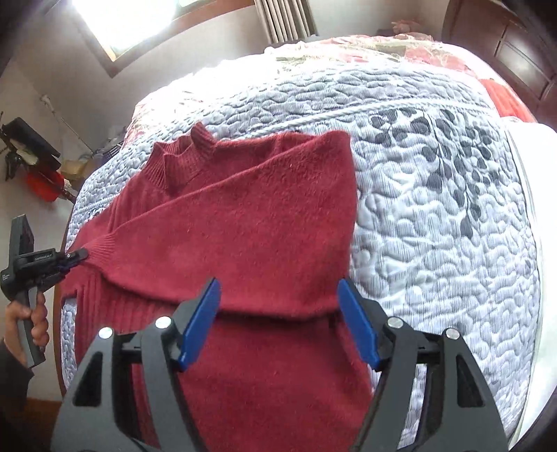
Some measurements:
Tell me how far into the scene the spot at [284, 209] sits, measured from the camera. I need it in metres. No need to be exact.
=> 0.22 m
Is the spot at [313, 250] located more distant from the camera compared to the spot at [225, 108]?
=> Nope
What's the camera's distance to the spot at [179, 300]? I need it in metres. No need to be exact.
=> 0.22 m
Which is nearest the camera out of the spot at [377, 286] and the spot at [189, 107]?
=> The spot at [377, 286]
